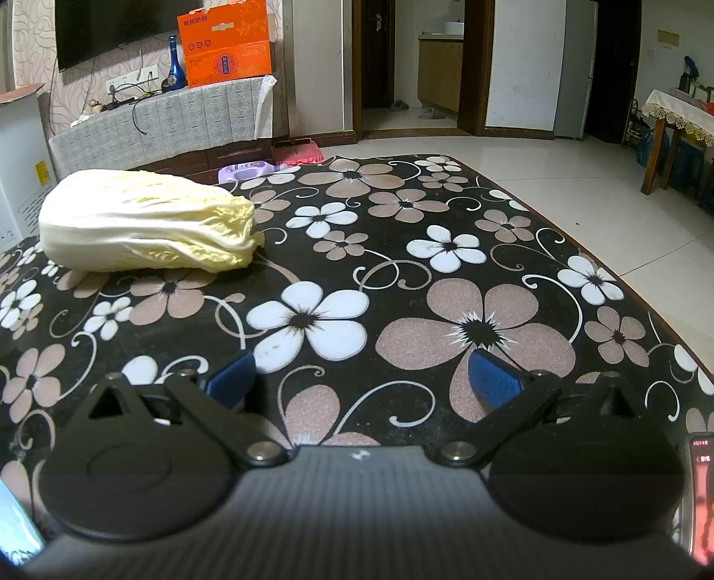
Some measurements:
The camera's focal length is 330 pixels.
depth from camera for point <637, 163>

2.28 metres

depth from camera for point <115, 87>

1.27 metres

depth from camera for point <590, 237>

1.17 metres

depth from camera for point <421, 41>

2.59 metres

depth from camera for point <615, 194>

1.59 metres

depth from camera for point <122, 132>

1.14 metres

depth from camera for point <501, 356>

0.16 metres

